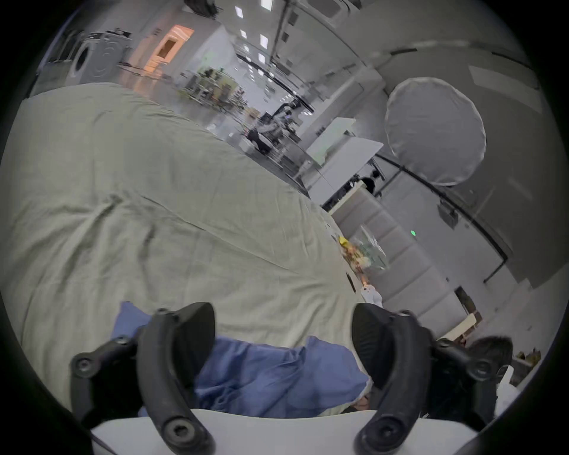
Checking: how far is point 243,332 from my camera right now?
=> 22.9 centimetres
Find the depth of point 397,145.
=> 106.5 centimetres
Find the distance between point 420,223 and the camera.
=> 612.5 centimetres
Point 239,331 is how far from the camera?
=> 22.7 centimetres
